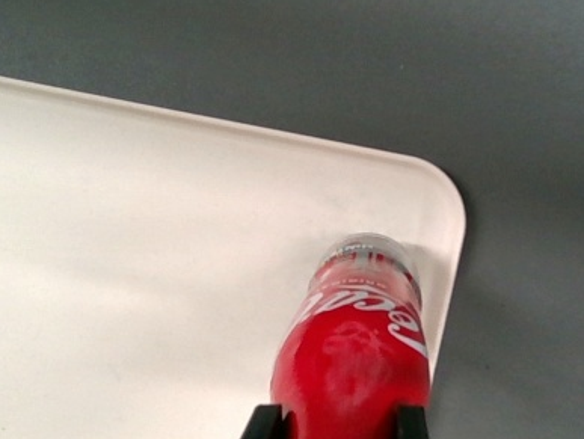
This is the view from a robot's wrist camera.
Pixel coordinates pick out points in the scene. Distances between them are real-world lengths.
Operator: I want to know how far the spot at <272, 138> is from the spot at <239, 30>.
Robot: about 60 millimetres
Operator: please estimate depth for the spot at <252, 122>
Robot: about 324 millimetres
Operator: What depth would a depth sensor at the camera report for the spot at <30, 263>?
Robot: about 352 millimetres
